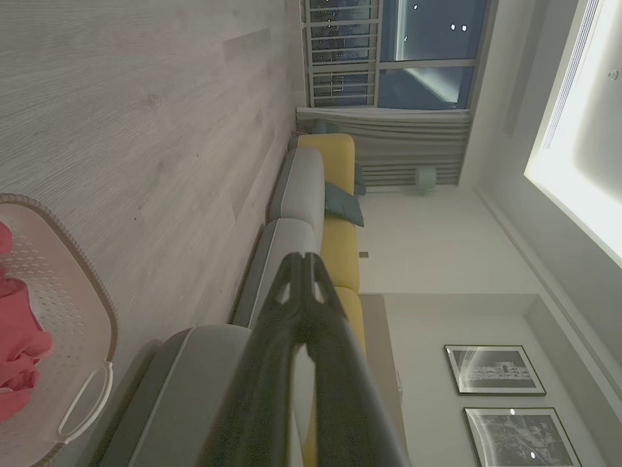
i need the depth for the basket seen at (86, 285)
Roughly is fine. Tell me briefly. From the lens, the basket seen at (86, 285) is about 0.46 m away.
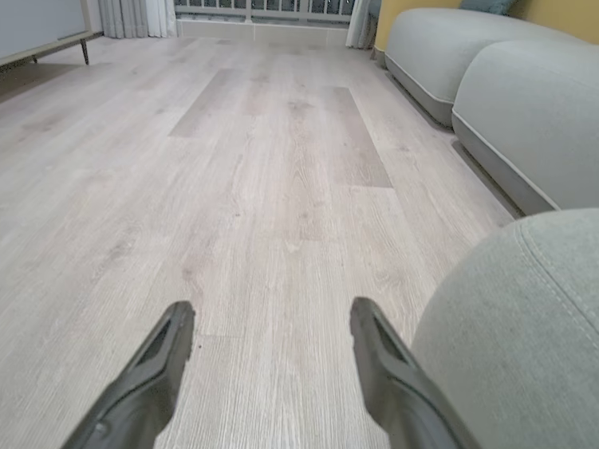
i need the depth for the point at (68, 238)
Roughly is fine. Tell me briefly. From the lens, the point at (68, 238) is about 0.85 m away.
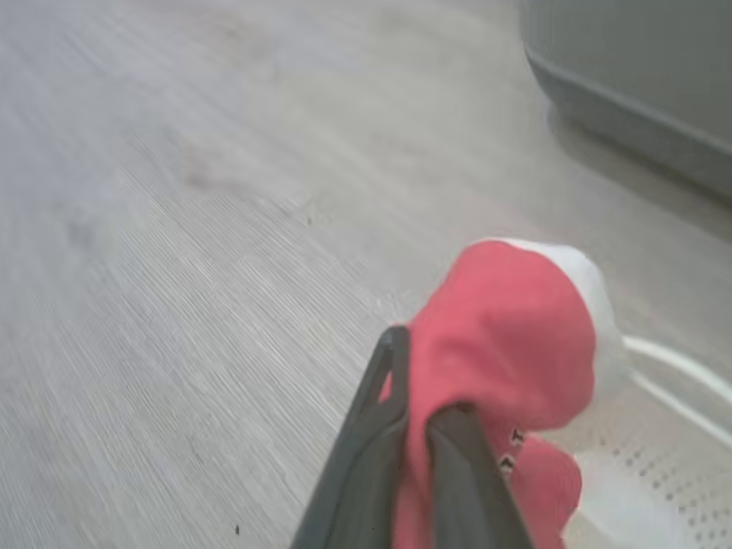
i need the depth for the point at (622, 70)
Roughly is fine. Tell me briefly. From the lens, the point at (622, 70) is about 0.42 m away.
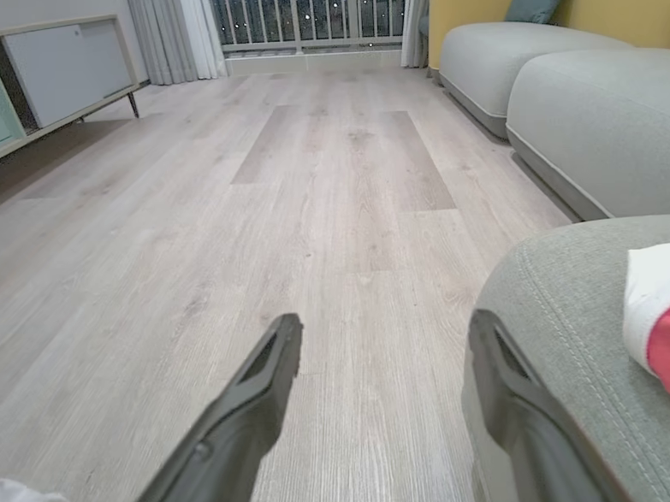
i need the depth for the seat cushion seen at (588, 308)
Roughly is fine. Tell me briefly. From the lens, the seat cushion seen at (588, 308) is about 0.30 m away.
